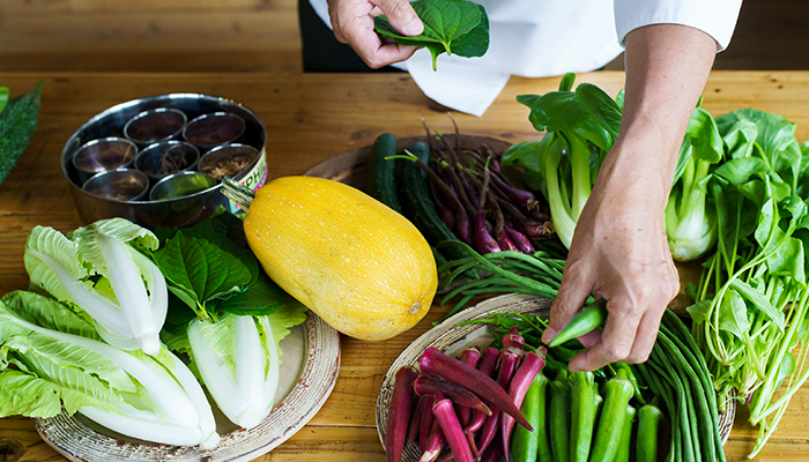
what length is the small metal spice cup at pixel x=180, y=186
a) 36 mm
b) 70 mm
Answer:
b) 70 mm
